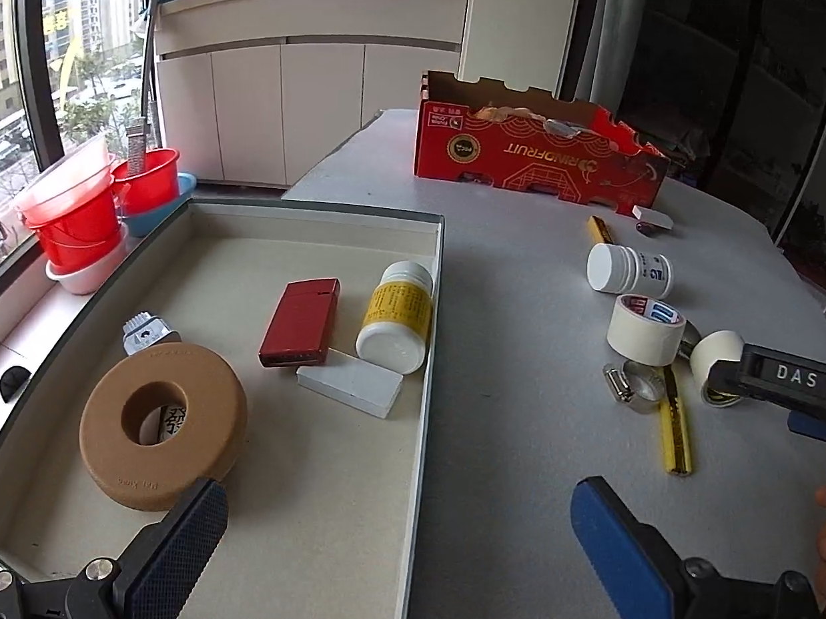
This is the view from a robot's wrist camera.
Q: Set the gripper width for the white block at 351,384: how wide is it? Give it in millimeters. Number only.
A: 24
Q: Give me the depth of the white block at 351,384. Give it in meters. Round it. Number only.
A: 0.20
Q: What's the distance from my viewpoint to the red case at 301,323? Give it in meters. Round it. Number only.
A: 0.21
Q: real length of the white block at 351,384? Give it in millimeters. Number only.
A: 43
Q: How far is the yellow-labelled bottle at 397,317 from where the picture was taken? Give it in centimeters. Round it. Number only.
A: 20
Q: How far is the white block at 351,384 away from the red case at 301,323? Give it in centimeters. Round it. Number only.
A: 4
